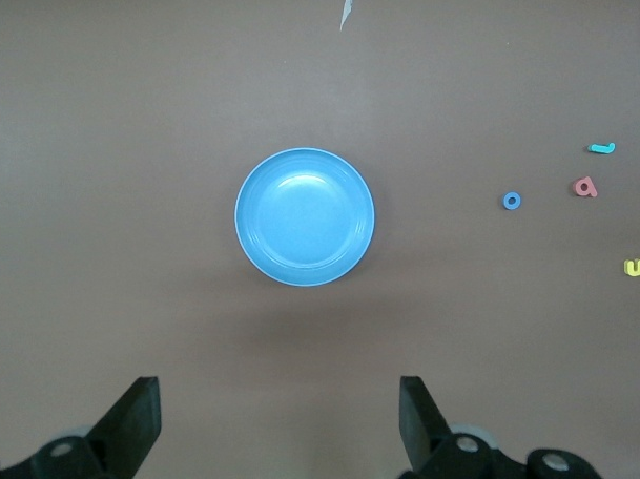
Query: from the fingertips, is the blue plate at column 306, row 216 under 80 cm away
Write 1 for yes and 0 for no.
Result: 1
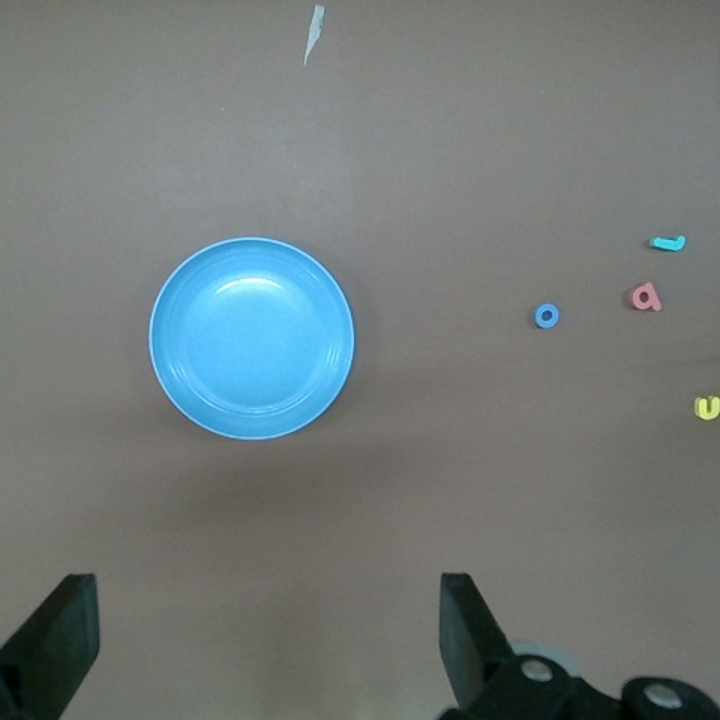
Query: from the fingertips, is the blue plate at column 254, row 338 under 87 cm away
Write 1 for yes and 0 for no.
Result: 1
